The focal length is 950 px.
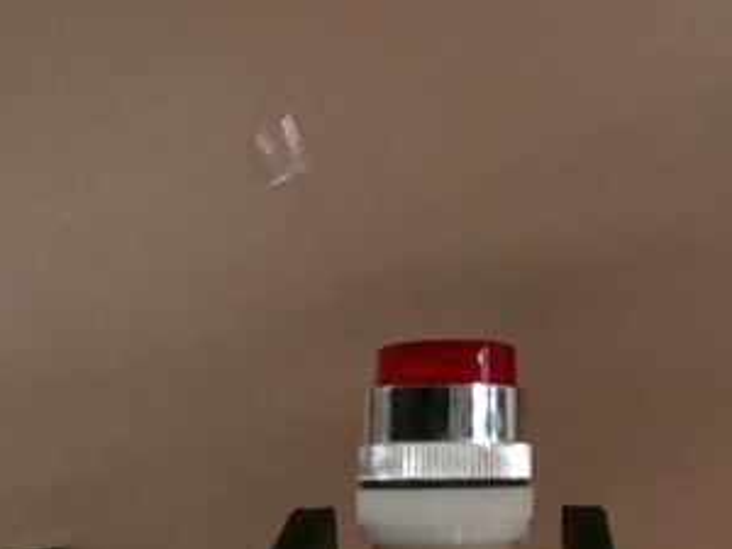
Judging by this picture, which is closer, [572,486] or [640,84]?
[640,84]

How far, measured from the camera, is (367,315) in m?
0.487

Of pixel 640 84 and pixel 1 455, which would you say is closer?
pixel 640 84

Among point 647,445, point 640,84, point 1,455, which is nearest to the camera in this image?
point 640,84

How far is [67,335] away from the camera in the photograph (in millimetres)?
539

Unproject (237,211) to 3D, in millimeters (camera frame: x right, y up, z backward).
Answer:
(-64, 33, -498)

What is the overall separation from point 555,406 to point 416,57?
0.185m

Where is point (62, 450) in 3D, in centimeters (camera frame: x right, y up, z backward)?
(-16.3, -9.4, -55.3)

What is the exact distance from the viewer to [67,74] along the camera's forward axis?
0.513 m

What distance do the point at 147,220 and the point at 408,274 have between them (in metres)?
0.142

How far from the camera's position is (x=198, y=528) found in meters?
0.536

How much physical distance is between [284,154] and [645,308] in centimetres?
19.5

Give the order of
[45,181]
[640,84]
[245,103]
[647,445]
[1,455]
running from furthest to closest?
[1,455] > [45,181] > [245,103] > [647,445] > [640,84]

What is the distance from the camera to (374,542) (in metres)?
0.151

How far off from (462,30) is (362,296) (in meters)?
0.142

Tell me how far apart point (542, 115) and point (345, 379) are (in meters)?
0.168

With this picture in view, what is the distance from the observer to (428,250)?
47.2cm

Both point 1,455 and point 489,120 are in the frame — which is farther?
point 1,455

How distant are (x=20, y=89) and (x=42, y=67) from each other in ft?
0.058

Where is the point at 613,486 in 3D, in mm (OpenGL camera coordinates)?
(123, -105, -465)

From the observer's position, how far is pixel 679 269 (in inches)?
17.20

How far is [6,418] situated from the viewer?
559 millimetres

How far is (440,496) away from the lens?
0.147 m
